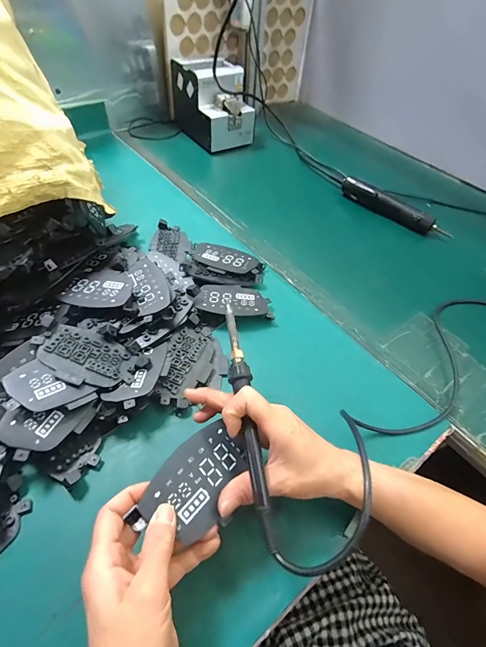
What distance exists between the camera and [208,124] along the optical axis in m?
0.755

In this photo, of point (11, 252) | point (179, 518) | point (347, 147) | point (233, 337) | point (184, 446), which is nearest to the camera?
point (179, 518)

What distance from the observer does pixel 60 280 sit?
1.417ft

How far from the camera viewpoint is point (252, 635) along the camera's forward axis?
0.268 m

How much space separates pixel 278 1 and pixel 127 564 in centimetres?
118.0

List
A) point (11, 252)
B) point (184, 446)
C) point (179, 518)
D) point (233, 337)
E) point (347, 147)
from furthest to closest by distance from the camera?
1. point (347, 147)
2. point (11, 252)
3. point (233, 337)
4. point (184, 446)
5. point (179, 518)

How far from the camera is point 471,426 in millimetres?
394

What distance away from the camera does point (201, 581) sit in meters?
0.288

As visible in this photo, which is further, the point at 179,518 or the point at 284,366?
the point at 284,366

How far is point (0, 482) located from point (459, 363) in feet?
1.794

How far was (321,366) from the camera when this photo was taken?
0.449 metres

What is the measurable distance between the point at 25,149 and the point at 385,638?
69.8 centimetres

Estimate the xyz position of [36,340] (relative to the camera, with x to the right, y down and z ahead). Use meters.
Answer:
(-0.222, 0.018, 0.355)

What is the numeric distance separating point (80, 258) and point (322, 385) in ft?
1.209

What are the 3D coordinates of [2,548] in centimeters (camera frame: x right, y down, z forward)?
(-21.2, 19.9, 29.3)

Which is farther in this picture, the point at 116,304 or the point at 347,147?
the point at 347,147

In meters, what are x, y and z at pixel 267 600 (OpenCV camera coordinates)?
(0.021, 0.238, 0.284)

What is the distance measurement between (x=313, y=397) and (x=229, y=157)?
64.3cm

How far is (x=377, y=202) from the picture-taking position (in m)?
0.668

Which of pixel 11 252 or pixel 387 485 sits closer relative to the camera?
pixel 387 485

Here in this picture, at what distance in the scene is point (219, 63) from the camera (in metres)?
0.802

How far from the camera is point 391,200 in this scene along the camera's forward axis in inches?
25.80
